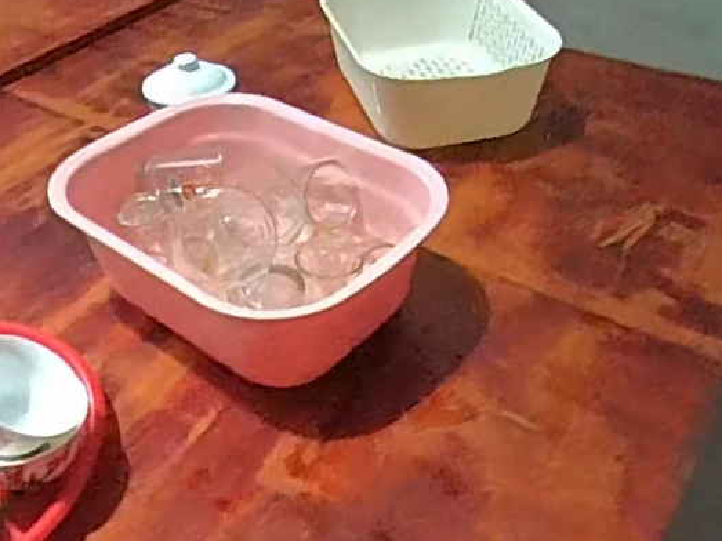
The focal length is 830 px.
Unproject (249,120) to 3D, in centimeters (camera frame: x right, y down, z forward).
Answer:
(-9.7, -13.0, 72.0)

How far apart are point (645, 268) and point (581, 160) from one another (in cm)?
19.1

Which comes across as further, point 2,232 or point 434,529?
point 2,232

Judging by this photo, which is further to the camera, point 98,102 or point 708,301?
point 98,102

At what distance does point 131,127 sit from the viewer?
0.712m

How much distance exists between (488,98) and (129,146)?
358 mm

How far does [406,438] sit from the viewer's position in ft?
1.987

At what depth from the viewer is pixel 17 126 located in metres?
0.945

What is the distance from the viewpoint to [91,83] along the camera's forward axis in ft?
3.341

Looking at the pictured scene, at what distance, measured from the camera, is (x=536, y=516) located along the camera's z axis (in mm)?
556

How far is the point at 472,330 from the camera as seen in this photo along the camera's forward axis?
0.679 metres

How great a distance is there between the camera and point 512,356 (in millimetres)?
663

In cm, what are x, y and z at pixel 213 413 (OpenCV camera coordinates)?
(-11.0, 10.7, 61.9)

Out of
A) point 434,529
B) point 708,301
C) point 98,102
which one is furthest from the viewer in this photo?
point 98,102

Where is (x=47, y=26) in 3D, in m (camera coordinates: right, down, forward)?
(-0.443, -0.345, 1.149)

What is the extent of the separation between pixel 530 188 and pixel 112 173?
1.326 ft

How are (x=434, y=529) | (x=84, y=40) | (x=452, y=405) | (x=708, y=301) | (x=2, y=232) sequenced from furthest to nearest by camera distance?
(x=84, y=40) → (x=2, y=232) → (x=708, y=301) → (x=452, y=405) → (x=434, y=529)

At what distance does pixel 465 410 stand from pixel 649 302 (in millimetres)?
207

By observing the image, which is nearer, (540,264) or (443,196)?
(443,196)

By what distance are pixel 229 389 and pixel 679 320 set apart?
1.215 ft

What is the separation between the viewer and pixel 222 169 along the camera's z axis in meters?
0.716

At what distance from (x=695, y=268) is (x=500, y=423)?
239 millimetres

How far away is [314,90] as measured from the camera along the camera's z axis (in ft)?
3.214
